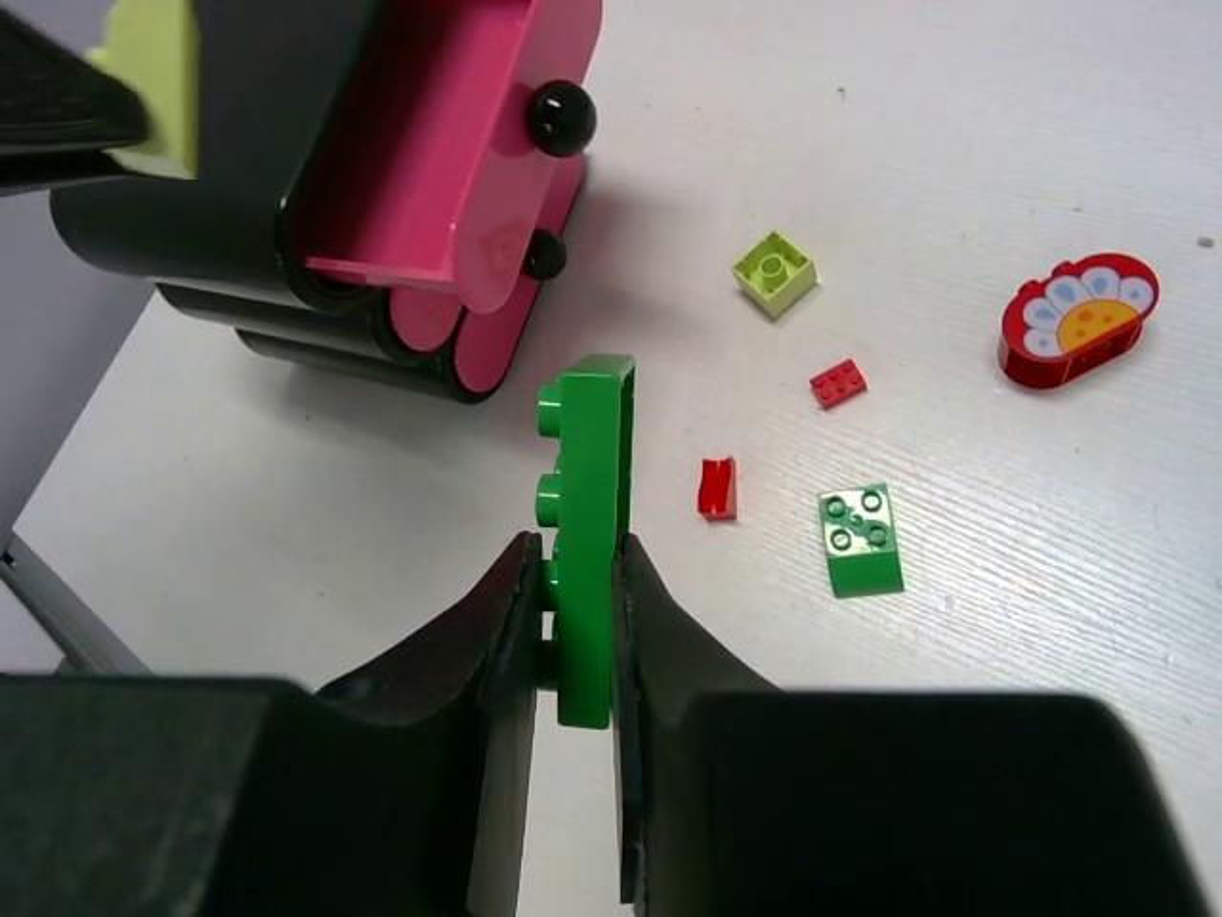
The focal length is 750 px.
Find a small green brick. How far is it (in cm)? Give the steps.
Location: (860, 524)
Endpoints: (852, 490), (869, 595)
Apparent size = sqrt((869 - 852)^2 + (595 - 490)^2) = 106 px
Real size ≈ 4.9 cm
Depth = focal length * real size / apparent size = 750 * 4.9 / 106 = 34.7 cm
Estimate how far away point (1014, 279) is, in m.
0.37
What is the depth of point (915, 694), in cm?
3.4
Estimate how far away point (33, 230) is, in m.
0.60
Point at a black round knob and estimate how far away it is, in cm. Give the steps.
Location: (562, 119)
Endpoints: (561, 81), (561, 157)
Apparent size = 157 - 81 = 76 px
Real size ≈ 3.0 cm
Depth = focal length * real size / apparent size = 750 * 3.0 / 76 = 29.6 cm
